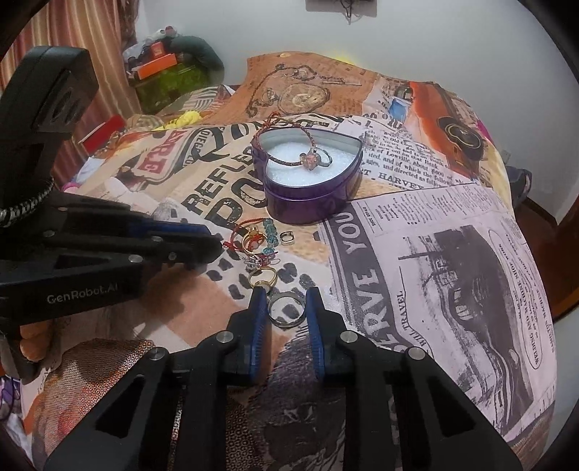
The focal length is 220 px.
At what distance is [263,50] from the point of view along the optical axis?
1.107m

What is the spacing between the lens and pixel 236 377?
0.065 meters

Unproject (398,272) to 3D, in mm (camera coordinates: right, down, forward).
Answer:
(75, 21, 129)

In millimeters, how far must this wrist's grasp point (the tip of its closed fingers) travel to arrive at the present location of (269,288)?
12

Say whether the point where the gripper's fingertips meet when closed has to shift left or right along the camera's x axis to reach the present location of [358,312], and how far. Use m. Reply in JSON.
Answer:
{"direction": "right", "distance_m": 0.041}

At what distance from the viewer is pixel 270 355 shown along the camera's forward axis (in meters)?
0.096

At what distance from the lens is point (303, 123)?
254mm

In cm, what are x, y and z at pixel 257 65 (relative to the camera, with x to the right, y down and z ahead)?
(-7.6, -53.8, 53.3)

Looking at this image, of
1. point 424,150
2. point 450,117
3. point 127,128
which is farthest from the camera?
point 127,128

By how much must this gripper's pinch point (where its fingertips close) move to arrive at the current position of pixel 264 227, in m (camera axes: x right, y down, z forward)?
(-0.014, -0.046, 0.036)

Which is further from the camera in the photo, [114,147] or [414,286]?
[114,147]

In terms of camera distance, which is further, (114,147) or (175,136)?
(114,147)

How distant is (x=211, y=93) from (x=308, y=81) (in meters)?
0.636

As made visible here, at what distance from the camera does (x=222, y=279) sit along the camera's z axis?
130 millimetres

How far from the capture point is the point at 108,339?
88mm

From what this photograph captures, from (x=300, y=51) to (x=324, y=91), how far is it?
0.287m

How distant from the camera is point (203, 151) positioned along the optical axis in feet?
0.912

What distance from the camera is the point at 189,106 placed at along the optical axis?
88.3 centimetres

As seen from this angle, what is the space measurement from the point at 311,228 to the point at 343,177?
45 millimetres

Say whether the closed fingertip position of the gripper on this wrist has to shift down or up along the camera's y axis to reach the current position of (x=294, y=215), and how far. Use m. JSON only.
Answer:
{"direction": "up", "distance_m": 0.054}

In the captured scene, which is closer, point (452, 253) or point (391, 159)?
point (452, 253)

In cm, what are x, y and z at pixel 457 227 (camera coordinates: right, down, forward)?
(14.9, -1.0, 14.8)

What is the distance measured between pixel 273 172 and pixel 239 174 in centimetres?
5.3

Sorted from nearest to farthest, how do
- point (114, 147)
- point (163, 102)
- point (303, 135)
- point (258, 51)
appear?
1. point (303, 135)
2. point (114, 147)
3. point (258, 51)
4. point (163, 102)

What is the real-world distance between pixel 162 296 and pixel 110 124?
4.224ft

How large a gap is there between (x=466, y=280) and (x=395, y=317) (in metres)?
0.069

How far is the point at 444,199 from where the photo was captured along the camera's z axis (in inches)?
6.83
